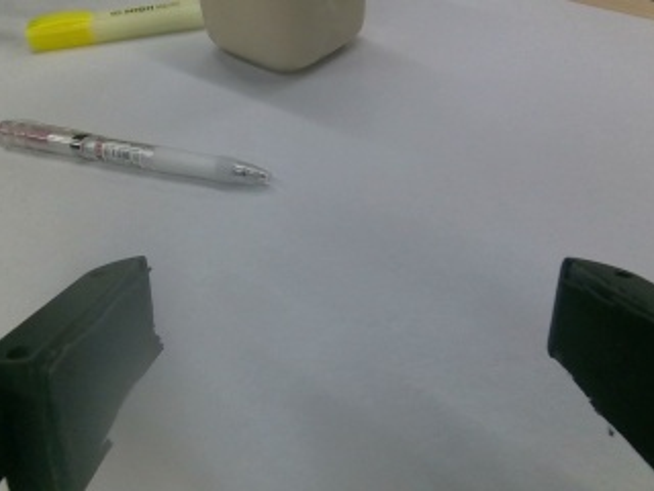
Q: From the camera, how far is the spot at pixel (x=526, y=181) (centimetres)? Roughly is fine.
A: 20 centimetres
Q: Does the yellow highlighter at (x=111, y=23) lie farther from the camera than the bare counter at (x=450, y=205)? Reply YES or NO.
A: YES
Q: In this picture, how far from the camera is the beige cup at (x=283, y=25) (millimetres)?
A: 231 millimetres
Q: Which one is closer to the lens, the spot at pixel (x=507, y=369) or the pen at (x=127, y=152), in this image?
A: the spot at pixel (x=507, y=369)
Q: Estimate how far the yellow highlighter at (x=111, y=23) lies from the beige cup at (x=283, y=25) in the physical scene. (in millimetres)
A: 132 millimetres
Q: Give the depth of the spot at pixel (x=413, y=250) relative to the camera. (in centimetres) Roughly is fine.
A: 17 centimetres
